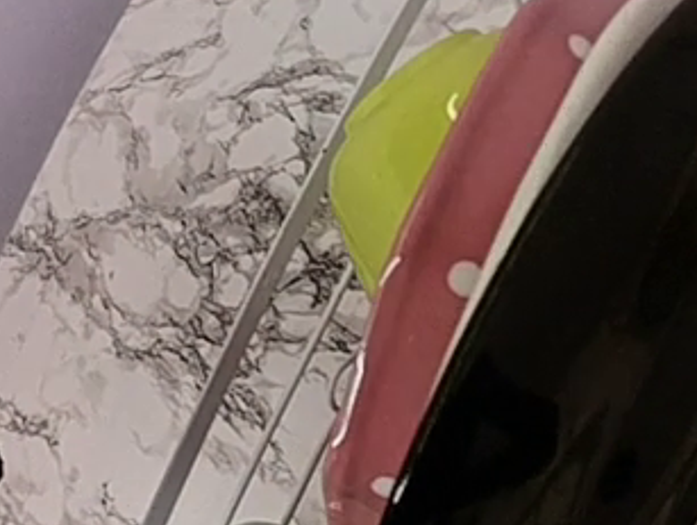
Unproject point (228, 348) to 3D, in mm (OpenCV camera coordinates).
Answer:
(-68, 48, 437)

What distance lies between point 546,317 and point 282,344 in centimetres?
32.9

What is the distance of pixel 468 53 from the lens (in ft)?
0.733

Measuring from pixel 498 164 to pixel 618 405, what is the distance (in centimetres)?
5.5

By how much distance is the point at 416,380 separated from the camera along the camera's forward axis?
14.4cm

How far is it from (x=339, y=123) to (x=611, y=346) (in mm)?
370

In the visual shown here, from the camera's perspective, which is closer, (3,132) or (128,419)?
(128,419)

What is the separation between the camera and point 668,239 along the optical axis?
10.0 cm

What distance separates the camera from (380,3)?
48.4 centimetres

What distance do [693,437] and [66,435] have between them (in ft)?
1.505

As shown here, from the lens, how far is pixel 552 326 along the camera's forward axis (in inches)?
3.79

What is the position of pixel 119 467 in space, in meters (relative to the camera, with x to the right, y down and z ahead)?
(-0.140, 0.123, 0.452)

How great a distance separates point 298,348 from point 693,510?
0.304 m

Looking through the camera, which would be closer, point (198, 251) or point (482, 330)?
point (482, 330)

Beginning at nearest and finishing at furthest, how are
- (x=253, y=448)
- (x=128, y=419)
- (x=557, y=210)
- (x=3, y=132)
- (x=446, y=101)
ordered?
(x=557, y=210)
(x=446, y=101)
(x=253, y=448)
(x=128, y=419)
(x=3, y=132)

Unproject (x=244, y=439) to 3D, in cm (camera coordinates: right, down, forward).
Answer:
(-5.6, 9.3, 40.6)

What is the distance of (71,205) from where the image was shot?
0.595 metres

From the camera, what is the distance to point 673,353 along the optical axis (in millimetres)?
105

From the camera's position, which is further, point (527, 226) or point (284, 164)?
point (284, 164)

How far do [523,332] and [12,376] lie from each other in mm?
542

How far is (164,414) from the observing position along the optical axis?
44.7 centimetres

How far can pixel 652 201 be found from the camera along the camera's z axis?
98 millimetres

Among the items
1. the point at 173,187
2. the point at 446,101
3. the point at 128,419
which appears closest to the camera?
the point at 446,101
